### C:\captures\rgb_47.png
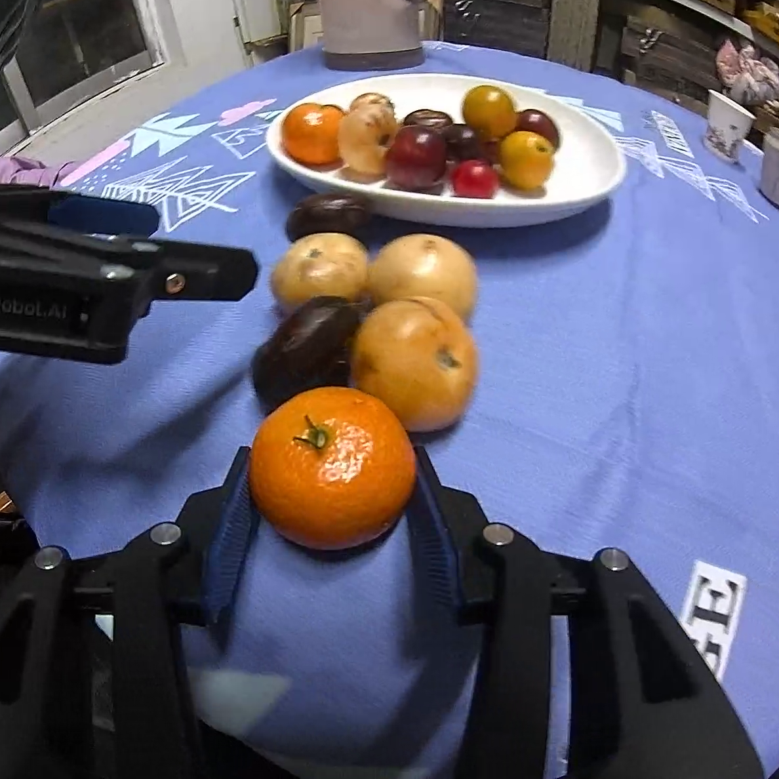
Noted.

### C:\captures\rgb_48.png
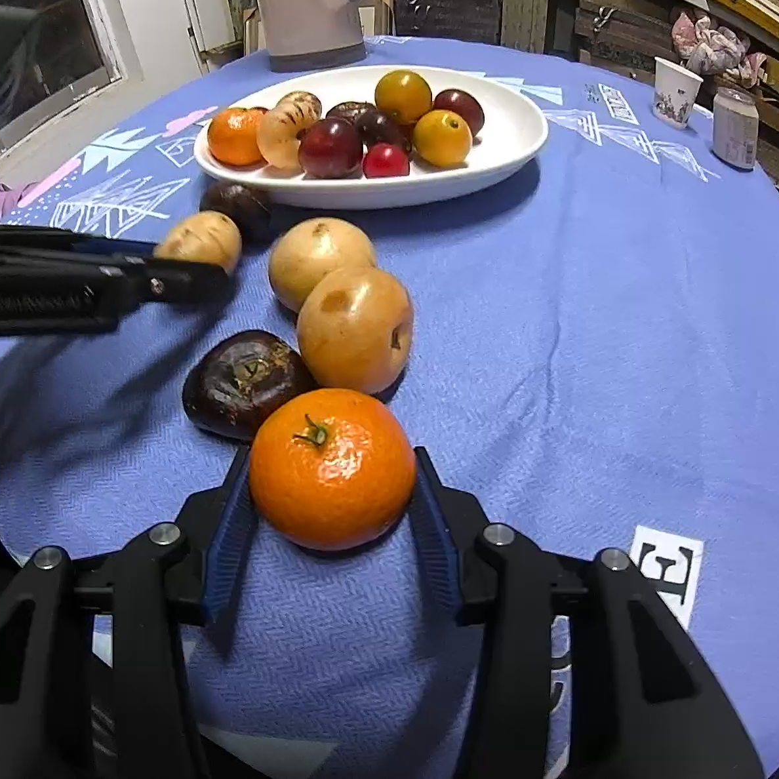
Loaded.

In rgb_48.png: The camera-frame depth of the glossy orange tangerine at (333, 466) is 9 cm.
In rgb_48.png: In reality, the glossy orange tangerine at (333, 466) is 4 cm wide.
